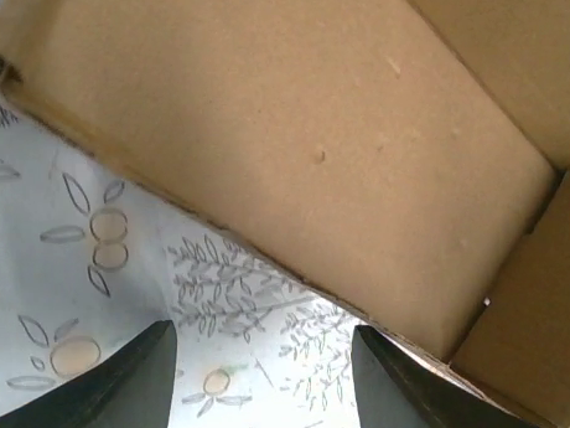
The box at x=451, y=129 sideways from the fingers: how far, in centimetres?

5.9 centimetres right

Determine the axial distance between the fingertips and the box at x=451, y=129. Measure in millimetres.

Approx. 63 millimetres

